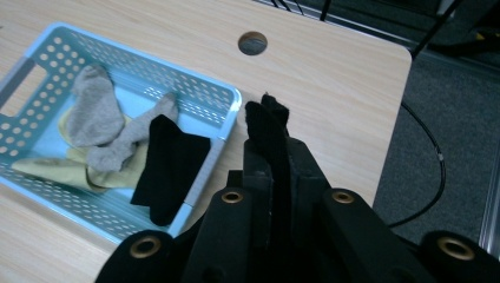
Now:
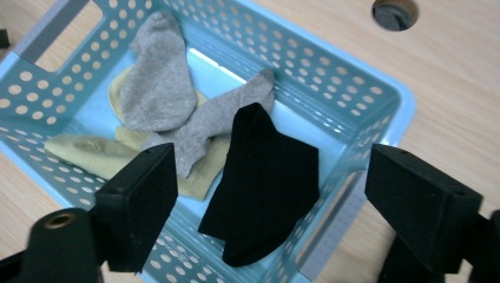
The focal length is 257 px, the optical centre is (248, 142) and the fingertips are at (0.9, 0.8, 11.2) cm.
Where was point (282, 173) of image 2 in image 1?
[184, 157]
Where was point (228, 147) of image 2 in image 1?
[147, 148]
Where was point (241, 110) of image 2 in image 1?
[153, 121]
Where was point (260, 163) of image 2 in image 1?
[168, 153]
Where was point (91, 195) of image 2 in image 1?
[51, 192]
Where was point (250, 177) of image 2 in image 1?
[162, 162]
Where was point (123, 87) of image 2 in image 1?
[68, 120]
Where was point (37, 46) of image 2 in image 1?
[0, 100]
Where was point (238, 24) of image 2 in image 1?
[143, 66]
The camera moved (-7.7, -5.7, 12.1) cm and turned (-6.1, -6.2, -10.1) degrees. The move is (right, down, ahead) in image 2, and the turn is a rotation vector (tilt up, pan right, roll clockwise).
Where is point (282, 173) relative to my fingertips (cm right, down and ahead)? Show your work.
In image 1: (184, 157)
Lens distortion: small
Corrected for the turn = (184, 157) rotated by (6.1, 6.2, 10.1) degrees = (213, 121)
Parallax in x = 213 - 282 = -69 px
Pixels from centre = 213 - 248 = -35 px
Depth = (focal length * move right - pixels from centre * move ahead) / parallax = (257 * (-7.7) - (-35) * 12.1) / (-69) = (-1978.9 - (-423.5)) / (-69) = -1555.4 / (-69) = 22.5 cm
Right of the camera = (x - centre x) * depth / focal length = (282 - 248) * 22.5 / 257 = 3.0 cm
Down from the camera = (y - centre y) * depth / focal length = (173 - 142) * 22.5 / 257 = 2.7 cm
Offset = (right, down, depth) - fingertips = (3.0, 2.7, 22.5) - (0.9, 0.8, 11.2) = (2.1, 1.9, 11.3) cm
Between the fingers? no
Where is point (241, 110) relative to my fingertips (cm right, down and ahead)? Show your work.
In image 1: (153, 121)
Lens distortion: small
Corrected for the turn = (153, 121) rotated by (6.1, 6.2, 10.1) degrees = (189, 81)
Parallax in x = 189 - 241 = -52 px
Pixels from centre = 189 - 248 = -59 px
Depth = (focal length * move right - pixels from centre * move ahead) / parallax = (257 * (-7.7) - (-59) * 12.1) / (-52) = (-1978.9 - (-713.9)) / (-52) = -1265 / (-52) = 24.3 cm
Right of the camera = (x - centre x) * depth / focal length = (241 - 248) * 24.3 / 257 = -0.7 cm
Down from the camera = (y - centre y) * depth / focal length = (110 - 142) * 24.3 / 257 = -3.0 cm
Offset = (right, down, depth) - fingertips = (-0.7, -3.0, 24.3) - (0.9, 0.8, 11.2) = (-1.6, -3.8, 13.1) cm
Between the fingers? no
